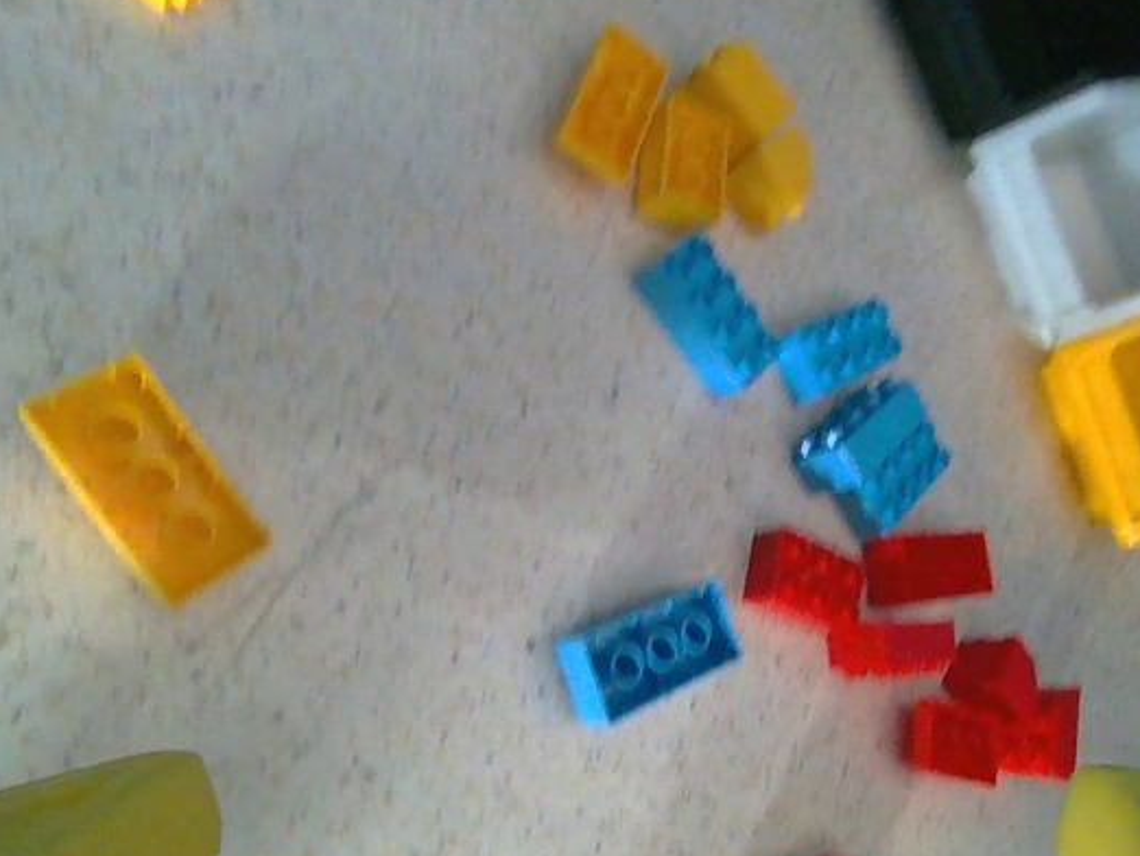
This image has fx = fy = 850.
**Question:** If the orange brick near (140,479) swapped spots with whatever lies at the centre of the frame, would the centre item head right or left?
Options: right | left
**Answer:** left

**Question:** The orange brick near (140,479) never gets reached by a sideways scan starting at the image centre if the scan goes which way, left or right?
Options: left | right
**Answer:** right

